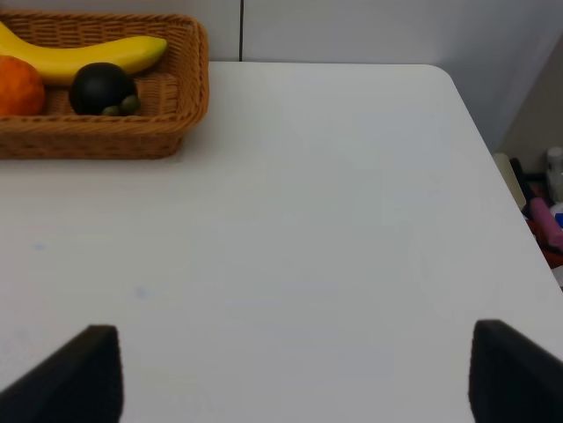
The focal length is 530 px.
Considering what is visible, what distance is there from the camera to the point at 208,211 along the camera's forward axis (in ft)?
1.62

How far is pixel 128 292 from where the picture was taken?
1.399 ft

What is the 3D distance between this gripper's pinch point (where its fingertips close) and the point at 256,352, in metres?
0.29

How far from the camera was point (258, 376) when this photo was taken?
38.6 centimetres

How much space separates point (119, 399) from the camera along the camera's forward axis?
0.387 ft

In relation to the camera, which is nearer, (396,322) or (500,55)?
(396,322)

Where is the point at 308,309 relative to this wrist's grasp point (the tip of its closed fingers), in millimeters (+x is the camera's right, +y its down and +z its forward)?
(17, 45, 308)

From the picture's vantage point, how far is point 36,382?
3.60 inches

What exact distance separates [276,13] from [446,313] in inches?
15.48

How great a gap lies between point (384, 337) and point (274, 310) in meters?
0.09

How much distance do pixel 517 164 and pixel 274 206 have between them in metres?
0.53

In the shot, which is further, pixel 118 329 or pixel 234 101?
pixel 234 101

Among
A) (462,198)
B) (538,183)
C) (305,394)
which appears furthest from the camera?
(538,183)

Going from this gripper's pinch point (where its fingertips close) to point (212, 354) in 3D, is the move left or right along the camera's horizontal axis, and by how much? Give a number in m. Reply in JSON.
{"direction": "left", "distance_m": 0.056}

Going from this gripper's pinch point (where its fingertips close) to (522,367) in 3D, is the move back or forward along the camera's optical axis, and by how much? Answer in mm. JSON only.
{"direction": "back", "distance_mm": 25}

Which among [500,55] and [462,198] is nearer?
[462,198]

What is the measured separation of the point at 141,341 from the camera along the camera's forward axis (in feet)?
1.30

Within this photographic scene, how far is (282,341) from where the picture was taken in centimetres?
40.7

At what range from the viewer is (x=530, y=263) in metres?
0.48

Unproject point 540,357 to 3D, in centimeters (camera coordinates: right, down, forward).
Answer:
(4.7, 2.6, 9.7)

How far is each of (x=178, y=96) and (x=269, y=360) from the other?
326mm

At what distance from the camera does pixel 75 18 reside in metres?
0.58

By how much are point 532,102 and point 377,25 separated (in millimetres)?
287

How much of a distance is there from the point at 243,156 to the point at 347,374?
25.2cm

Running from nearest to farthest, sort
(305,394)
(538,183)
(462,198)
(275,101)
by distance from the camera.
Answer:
(305,394) < (462,198) < (275,101) < (538,183)

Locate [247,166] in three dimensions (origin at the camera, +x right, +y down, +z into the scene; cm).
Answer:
(-3.4, -4.9, 53.9)

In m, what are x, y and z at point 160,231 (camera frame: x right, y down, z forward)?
(-0.107, 0.014, 0.472)
